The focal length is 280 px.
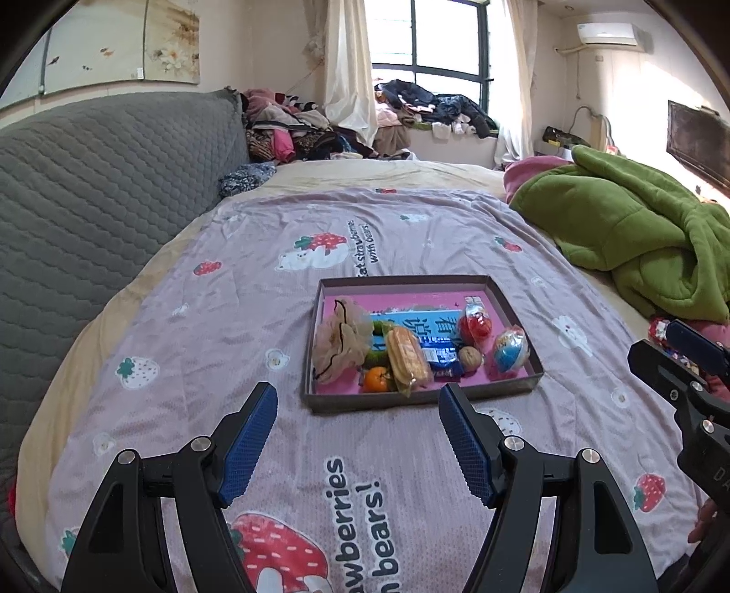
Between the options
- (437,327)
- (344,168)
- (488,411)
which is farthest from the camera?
(344,168)

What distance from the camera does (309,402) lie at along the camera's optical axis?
0.998 ft

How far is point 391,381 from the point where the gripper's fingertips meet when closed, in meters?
0.185

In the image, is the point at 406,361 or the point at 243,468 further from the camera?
the point at 406,361

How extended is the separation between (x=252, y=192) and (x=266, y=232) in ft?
1.809

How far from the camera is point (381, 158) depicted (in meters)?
2.066

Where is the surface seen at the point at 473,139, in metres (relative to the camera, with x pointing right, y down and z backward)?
(1.147, -1.768, -2.309)

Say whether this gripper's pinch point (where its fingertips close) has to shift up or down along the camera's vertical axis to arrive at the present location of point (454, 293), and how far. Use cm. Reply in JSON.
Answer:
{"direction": "up", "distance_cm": 6.7}

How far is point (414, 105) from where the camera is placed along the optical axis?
2.250m

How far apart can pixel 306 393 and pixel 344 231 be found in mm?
458

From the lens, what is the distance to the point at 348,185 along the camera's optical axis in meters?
1.037

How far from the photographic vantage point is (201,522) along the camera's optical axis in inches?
1.72

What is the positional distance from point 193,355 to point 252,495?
0.760 feet

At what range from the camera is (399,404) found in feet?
1.016

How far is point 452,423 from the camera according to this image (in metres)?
0.098

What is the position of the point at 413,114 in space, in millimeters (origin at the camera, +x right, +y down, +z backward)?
(519, -1950, -2233)

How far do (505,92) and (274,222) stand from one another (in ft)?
9.843

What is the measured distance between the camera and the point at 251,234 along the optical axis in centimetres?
65.7

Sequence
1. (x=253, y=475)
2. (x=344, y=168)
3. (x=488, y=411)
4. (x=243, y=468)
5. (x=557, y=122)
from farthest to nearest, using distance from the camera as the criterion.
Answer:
(x=557, y=122), (x=344, y=168), (x=488, y=411), (x=253, y=475), (x=243, y=468)

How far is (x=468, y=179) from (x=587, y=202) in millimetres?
712

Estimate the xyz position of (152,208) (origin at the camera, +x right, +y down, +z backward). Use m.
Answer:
(-0.659, -0.329, -0.665)

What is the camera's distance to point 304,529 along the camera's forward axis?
0.202 meters

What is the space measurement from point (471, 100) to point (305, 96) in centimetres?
179.6

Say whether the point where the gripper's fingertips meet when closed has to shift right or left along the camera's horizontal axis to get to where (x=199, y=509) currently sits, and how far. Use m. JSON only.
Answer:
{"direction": "left", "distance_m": 0.039}

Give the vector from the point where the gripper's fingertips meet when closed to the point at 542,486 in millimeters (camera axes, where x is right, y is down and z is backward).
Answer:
(49, 12, 77)

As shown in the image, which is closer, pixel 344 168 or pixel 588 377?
pixel 588 377
